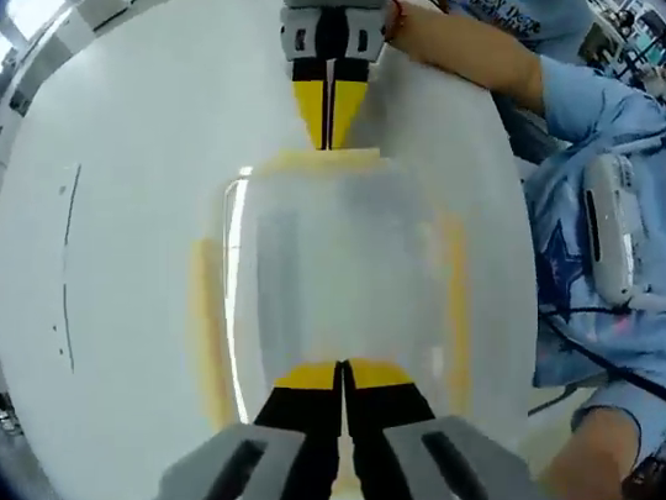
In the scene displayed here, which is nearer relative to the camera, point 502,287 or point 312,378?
point 312,378

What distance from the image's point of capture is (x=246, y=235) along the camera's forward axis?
0.207 meters

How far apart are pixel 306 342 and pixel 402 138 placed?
0.196m

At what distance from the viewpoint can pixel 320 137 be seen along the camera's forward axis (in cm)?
14.0

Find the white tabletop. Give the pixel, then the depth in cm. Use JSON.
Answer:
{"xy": [121, 190], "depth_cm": 21.3}

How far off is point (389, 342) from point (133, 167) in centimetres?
31.5

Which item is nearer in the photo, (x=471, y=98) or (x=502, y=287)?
(x=502, y=287)

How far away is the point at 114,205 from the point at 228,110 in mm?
168

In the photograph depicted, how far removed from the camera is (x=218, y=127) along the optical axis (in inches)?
8.71

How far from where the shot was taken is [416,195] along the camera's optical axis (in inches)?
8.31

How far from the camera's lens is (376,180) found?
0.213 m

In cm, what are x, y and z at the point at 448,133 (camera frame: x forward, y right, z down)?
(22.0, 11.4, -11.3)

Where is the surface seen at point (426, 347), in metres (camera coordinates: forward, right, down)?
(0.194, 0.076, 0.081)

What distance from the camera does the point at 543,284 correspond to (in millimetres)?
258

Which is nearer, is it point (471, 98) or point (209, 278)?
point (209, 278)

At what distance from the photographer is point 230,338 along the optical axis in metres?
0.195

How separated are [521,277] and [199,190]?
0.314m

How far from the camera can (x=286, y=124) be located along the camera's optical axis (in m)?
0.221
